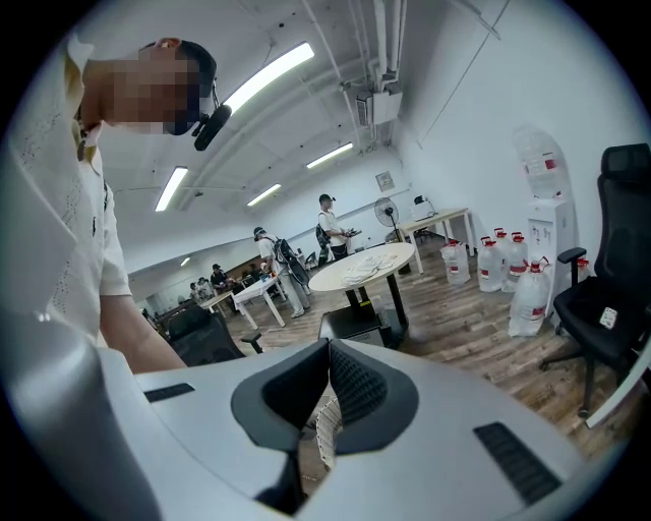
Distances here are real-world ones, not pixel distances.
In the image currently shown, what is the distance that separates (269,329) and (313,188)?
5.251 metres

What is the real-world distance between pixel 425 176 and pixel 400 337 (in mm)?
3999

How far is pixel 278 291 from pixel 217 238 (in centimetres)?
289.0

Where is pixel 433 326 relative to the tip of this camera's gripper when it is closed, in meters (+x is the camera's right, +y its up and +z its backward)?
(1.072, -0.577, -1.152)

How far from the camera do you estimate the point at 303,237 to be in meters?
6.486

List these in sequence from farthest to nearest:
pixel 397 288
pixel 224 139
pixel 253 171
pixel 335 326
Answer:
1. pixel 253 171
2. pixel 224 139
3. pixel 397 288
4. pixel 335 326

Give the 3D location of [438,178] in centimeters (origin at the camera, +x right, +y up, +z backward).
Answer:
(246.0, 182.9, -262.8)

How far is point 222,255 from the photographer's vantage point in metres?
5.888

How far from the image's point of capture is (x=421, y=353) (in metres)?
1.048

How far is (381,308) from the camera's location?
1567 mm

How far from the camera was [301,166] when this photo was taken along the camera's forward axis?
16.264 feet

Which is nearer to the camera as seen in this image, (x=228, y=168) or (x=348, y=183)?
(x=228, y=168)

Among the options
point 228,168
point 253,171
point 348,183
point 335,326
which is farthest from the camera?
point 348,183

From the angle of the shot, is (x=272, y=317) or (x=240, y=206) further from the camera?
(x=240, y=206)

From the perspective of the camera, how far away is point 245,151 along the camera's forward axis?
122.67 inches

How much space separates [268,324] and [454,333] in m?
3.192

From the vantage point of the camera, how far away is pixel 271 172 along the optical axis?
14.963ft

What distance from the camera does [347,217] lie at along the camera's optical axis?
583.5cm

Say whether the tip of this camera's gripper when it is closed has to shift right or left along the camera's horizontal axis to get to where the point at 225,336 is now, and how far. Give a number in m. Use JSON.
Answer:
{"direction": "left", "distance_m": 0.851}

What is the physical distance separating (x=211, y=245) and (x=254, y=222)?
2745 mm

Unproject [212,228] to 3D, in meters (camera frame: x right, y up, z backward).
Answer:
(-3.992, 1.191, -4.555)

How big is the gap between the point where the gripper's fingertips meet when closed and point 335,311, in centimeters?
126.1

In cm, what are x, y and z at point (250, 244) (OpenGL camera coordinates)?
(-352.1, 82.6, -668.8)

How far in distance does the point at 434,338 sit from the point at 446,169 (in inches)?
117.40

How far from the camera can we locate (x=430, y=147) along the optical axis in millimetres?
2322

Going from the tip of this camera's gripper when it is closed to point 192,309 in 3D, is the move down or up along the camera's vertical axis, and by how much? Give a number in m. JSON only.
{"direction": "down", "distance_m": 0.350}

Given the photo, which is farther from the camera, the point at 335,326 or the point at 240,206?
the point at 240,206
